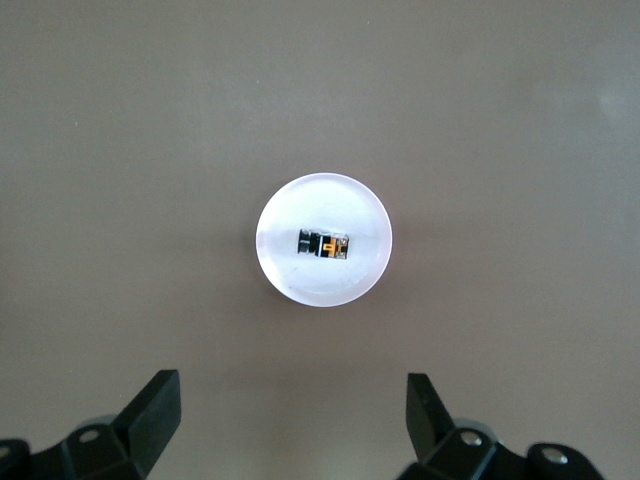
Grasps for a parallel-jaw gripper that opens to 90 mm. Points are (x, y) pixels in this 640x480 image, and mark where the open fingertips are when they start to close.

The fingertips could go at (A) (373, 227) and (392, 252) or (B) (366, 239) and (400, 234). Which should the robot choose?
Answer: B

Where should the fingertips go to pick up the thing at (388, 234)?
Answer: [[366, 238], [398, 242]]

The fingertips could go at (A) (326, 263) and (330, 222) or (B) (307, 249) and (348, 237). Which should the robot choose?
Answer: A

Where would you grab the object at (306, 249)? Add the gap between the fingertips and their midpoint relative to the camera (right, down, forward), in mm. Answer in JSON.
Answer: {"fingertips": [[319, 259], [325, 224]], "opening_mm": 50, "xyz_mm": [0, 1, 536]}

